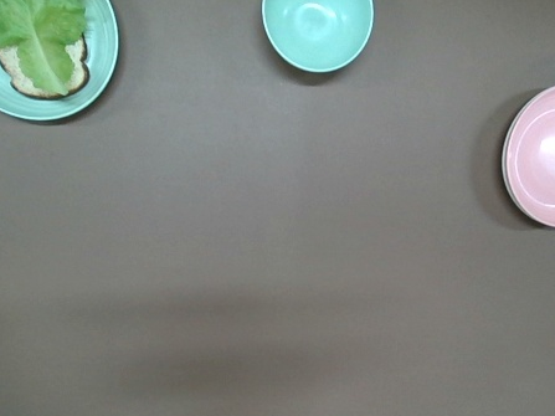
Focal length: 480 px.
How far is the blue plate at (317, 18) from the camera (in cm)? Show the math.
Physical span ≈ 13.2 cm
Opposite edges: (265, 24), (371, 24)
Apparent span = 371 − 265 = 106 px
Depth = focal length × physical span ÷ apparent span = 480 × 13.2 ÷ 106 = 59.8 cm
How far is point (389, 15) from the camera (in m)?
0.628
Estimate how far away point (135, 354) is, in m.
0.683
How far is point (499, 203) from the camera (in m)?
0.700
